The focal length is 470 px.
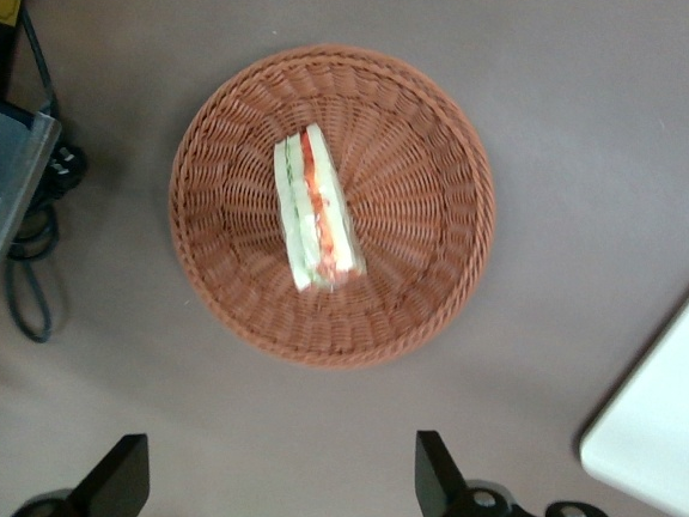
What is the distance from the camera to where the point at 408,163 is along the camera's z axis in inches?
17.33

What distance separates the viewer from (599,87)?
0.426m

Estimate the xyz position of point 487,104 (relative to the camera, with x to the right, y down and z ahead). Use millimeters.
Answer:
(136, -146, 437)

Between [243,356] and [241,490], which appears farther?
[241,490]

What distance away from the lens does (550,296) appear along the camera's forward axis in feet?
1.588

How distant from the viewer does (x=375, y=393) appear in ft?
1.738

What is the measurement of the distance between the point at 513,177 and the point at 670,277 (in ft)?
0.640

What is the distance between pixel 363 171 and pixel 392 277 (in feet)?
0.365

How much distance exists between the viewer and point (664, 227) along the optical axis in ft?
1.497

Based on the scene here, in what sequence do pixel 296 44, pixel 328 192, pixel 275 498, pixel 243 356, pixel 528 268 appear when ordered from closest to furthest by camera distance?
1. pixel 328 192
2. pixel 296 44
3. pixel 528 268
4. pixel 243 356
5. pixel 275 498

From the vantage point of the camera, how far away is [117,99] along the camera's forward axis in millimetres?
460

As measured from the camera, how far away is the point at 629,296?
0.478 metres

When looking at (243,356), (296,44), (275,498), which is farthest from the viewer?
(275,498)

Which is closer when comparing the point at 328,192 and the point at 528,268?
the point at 328,192

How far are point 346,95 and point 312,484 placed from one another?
1.489 ft

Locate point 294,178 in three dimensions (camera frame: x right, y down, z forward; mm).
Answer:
(-42, -68, 398)

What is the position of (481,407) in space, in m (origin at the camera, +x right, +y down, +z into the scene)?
(0.156, 0.170, 0.526)

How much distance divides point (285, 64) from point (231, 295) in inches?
8.84

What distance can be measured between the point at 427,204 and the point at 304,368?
9.08 inches

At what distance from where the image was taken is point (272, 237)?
1.542 feet

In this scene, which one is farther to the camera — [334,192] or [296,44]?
[296,44]

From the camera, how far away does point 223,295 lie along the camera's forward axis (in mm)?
462

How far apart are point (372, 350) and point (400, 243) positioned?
0.356 feet
